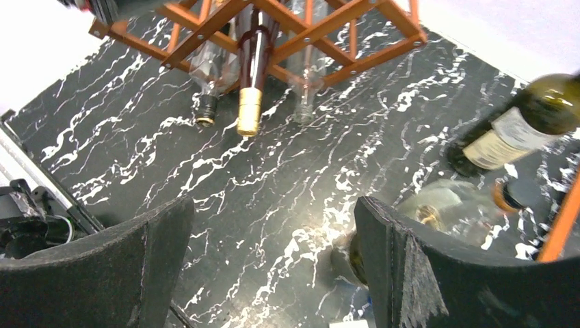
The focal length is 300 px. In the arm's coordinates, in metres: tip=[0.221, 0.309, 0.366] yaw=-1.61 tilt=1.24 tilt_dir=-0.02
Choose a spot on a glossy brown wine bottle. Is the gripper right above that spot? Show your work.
Glossy brown wine bottle: at (538, 116)
Spot straight below the gripper: (295, 255)
Error right in the picture ≈ 0.288 m
Error up in the picture ≈ 0.135 m
Picture right, in the arm's axes = (cos(yaw), sin(yaw)) = (cos(-1.61), sin(-1.61)) = (-0.039, -0.999)
Picture up, in the arm's axes = (-sin(yaw), cos(yaw)) = (0.999, -0.039)
Move = error right · picture right + error up · picture up = 0.288 · (-0.039, -0.999) + 0.135 · (0.999, -0.039) = (0.124, -0.293) m
Goal = tip + move = (0.221, 0.309) + (0.124, -0.293) = (0.345, 0.016) m
Distance to move = √(0.124² + (-0.293)²) = 0.318 m
Lined up (within 0.02 m)? 0.318 ≥ 0.02, so no
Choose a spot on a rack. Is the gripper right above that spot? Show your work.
Rack: at (204, 24)
Spot straight below the gripper: (295, 255)
Error right in the picture ≈ -0.116 m
Error up in the picture ≈ 0.292 m
Picture right, in the arm's axes = (cos(yaw), sin(yaw)) = (cos(-1.61), sin(-1.61)) = (-0.039, -0.999)
Picture up, in the arm's axes = (-sin(yaw), cos(yaw)) = (0.999, -0.039)
Move = error right · picture right + error up · picture up = -0.116 · (-0.039, -0.999) + 0.292 · (0.999, -0.039) = (0.296, 0.104) m
Goal = tip + move = (0.221, 0.309) + (0.296, 0.104) = (0.517, 0.413) m
Distance to move = √(0.296² + 0.104²) = 0.314 m
Lined up (within 0.02 m)? 0.314 ≥ 0.02, so no
